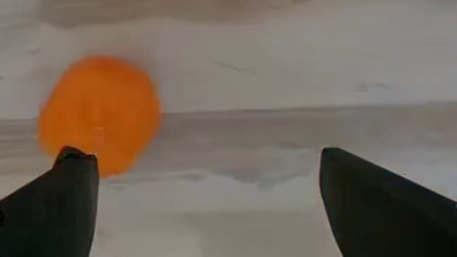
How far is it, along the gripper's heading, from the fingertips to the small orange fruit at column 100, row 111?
around 0.045 m
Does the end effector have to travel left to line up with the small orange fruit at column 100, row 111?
yes
